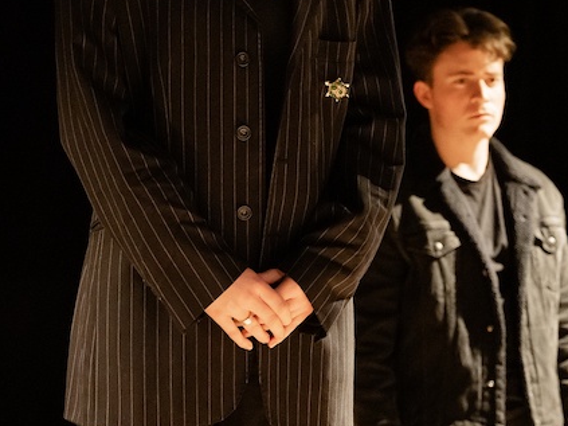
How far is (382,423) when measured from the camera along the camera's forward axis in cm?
313

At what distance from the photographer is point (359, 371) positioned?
3.16 metres

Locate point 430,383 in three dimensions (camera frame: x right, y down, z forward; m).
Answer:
(0.30, 0.36, 3.21)

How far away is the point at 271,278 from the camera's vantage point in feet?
6.64

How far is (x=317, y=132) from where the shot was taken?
6.93 feet

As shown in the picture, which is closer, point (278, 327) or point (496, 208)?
point (278, 327)

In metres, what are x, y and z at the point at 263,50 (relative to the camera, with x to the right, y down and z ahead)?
(-0.03, -0.23, 2.10)

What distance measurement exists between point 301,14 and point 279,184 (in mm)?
241

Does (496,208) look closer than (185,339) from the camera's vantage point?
No

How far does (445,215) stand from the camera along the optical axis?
10.7 feet

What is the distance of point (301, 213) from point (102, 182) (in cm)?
29

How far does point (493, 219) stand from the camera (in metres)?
3.36

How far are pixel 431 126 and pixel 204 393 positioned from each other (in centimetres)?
155

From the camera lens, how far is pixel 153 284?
1.99 meters

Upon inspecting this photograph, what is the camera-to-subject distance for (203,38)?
80.5 inches

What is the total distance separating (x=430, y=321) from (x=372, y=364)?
0.16 m

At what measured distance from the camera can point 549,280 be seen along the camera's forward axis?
134 inches

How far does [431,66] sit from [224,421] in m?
1.49

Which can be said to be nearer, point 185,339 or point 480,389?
point 185,339

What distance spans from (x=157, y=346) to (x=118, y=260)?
0.14 m

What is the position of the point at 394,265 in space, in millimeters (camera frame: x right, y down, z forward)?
(234, 111, 3244)
